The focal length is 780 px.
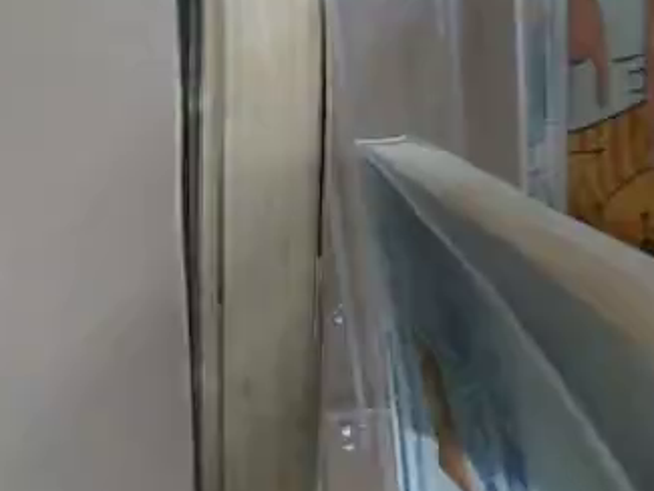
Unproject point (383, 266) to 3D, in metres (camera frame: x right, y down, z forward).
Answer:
(0.021, 0.008, 0.295)

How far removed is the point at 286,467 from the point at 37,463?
41.5 centimetres

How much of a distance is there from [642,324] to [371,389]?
302 mm

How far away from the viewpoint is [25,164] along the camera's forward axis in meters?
0.392

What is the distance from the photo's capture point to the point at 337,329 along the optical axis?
0.417m

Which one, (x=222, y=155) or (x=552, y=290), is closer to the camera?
(x=222, y=155)

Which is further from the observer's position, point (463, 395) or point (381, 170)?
point (381, 170)

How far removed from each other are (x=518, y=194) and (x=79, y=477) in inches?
13.88

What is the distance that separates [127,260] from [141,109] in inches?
3.11

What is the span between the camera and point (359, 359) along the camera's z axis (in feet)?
1.390

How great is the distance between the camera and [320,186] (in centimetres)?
8.6

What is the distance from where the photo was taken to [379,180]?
275 millimetres

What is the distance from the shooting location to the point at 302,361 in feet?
0.284

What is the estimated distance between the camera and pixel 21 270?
411 mm

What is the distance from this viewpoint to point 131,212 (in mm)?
400

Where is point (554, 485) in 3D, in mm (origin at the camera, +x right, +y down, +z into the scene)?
(50, 53, 167)

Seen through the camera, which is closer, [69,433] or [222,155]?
[222,155]

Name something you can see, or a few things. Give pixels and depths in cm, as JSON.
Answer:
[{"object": "thin book", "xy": [256, 335], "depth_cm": 8.4}]
